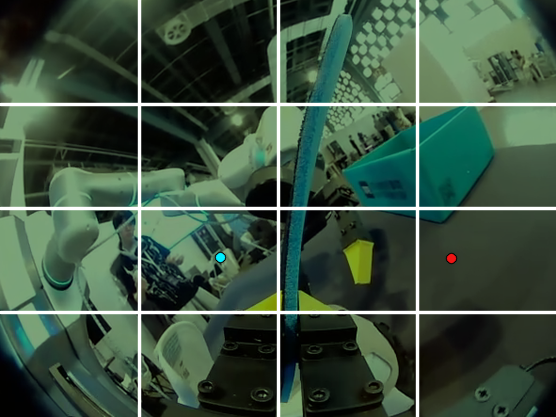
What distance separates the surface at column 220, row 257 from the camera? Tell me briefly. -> It's 377cm away.
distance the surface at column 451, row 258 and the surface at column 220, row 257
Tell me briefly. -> My estimate is 395cm.
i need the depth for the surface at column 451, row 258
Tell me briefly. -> Looks like 18cm.
